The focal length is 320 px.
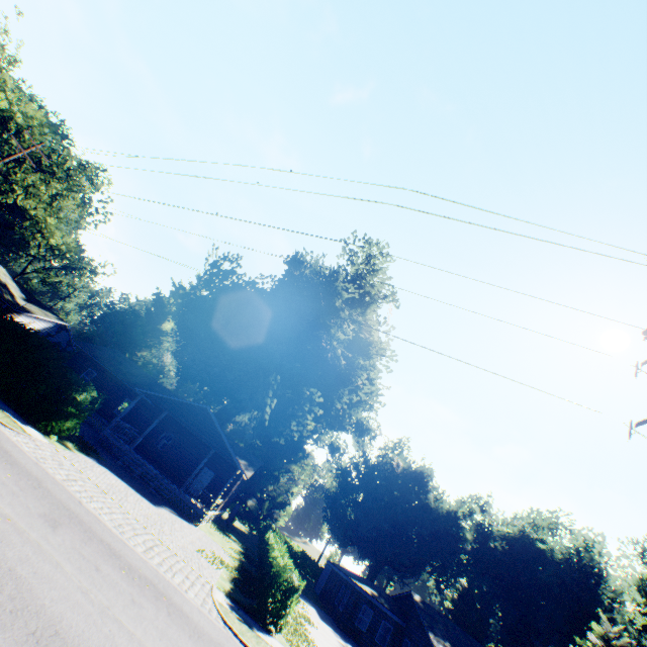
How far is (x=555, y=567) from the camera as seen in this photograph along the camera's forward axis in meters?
33.5

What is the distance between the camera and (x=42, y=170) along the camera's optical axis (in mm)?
46188

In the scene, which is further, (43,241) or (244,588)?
(43,241)

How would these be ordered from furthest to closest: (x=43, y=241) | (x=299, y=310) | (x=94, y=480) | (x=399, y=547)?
(x=43, y=241), (x=399, y=547), (x=299, y=310), (x=94, y=480)

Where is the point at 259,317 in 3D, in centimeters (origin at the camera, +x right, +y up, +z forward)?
(-600, 52, 3023)

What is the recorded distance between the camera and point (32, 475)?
429 inches

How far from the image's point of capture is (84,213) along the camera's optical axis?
7481 centimetres

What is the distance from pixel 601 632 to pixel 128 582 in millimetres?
21651

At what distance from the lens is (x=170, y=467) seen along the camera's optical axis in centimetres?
2855

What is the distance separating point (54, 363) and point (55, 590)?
1425 cm

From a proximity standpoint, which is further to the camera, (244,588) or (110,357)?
(110,357)

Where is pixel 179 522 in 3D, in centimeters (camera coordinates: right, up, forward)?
(-908, -1252, 2039)

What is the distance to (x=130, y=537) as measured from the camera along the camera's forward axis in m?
12.2

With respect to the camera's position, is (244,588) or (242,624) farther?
(244,588)

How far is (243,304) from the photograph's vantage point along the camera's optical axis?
33625mm

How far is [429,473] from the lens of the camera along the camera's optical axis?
52.2 m

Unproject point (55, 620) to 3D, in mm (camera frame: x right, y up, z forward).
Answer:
(-4965, -5489, 5984)

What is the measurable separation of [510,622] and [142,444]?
44586 mm

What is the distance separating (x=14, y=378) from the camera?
18344mm

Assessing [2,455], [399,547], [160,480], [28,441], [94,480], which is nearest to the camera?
[2,455]

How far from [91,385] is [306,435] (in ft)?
84.6

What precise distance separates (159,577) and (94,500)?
4327 millimetres

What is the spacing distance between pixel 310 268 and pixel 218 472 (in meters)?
26.9
